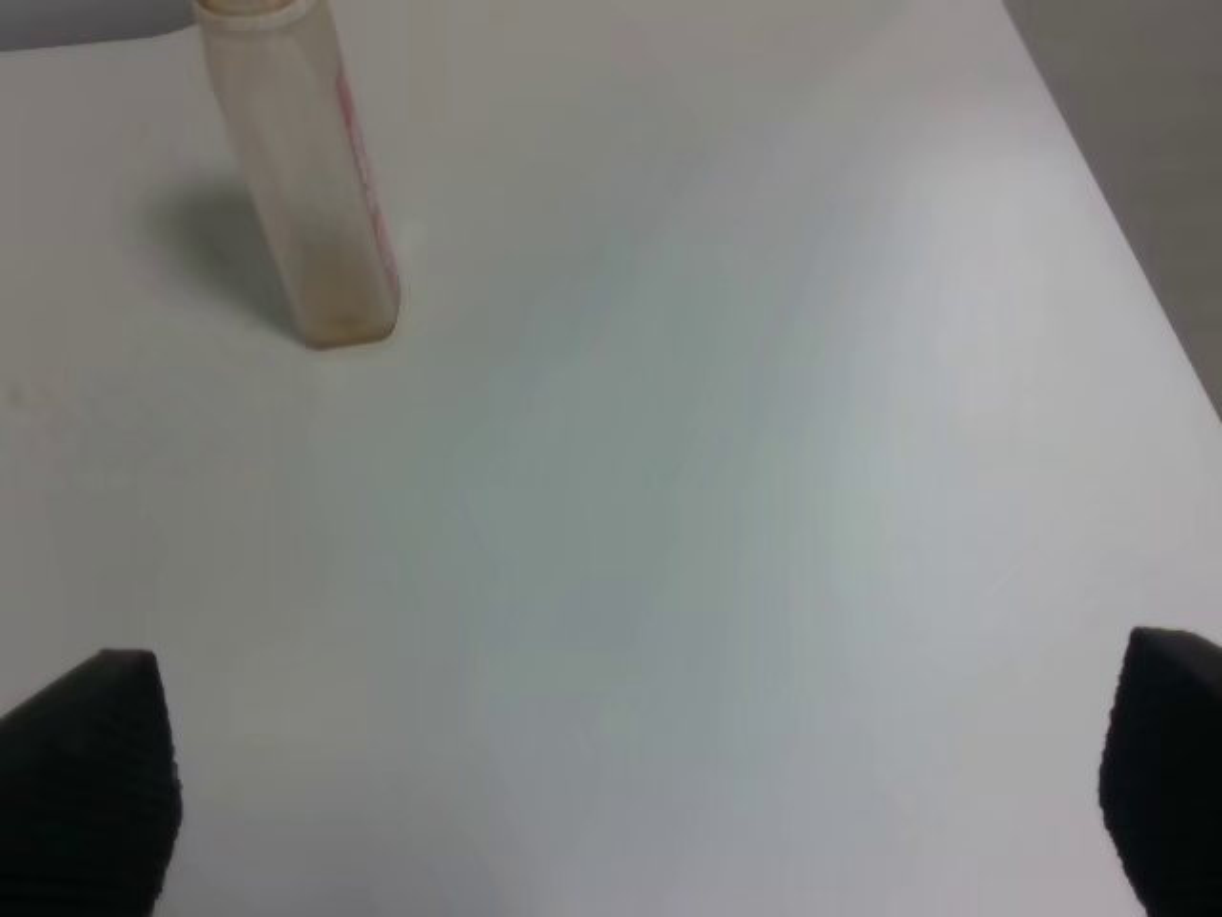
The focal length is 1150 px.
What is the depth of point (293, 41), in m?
0.358
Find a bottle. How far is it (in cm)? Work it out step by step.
Location: (281, 90)
Edge pixels: (247, 180), (363, 150)
Size in pixels = √((363 − 247)² + (180 − 150)²) = 120 px
Actual size ≈ 4.2 cm
Distance = focal length × actual size ÷ size in pixels = 1150 × 4.2 ÷ 120 = 40.2 cm
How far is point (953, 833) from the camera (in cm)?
33.6
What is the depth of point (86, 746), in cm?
10.2
